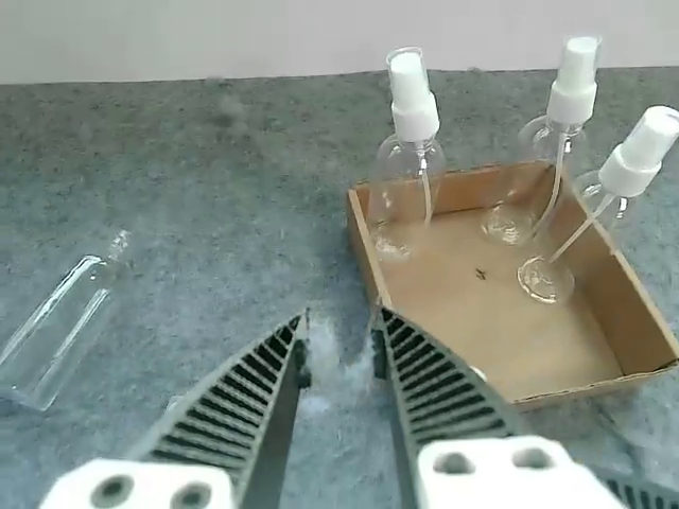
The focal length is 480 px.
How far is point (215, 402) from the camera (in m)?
0.094
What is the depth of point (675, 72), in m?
0.438
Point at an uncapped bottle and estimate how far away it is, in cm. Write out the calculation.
Position in the image: (59, 330)
Edge pixels: (11, 398), (128, 233)
Apparent span = sqrt((128 - 11)^2 + (398 - 233)^2) = 202 px
True span: about 11.6 cm
Distance from the camera = focal length * true span / apparent span = 480 * 11.6 / 202 = 27.6 cm
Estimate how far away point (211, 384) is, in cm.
10.0
